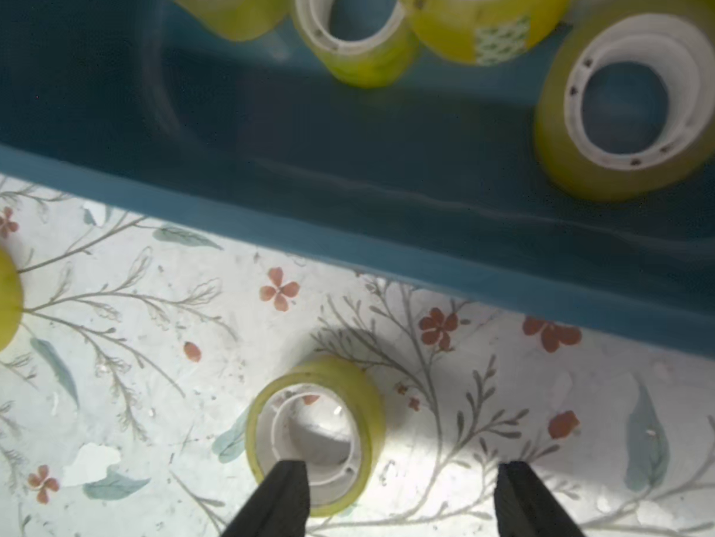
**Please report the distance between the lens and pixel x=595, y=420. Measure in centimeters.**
11.4 cm.

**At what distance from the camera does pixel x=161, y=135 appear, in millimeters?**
148 mm.

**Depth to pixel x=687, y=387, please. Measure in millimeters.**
106 mm.

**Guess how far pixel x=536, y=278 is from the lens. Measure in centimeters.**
5.7 cm.

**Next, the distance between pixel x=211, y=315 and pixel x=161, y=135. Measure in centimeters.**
6.3 cm.

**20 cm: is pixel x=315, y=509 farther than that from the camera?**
No.

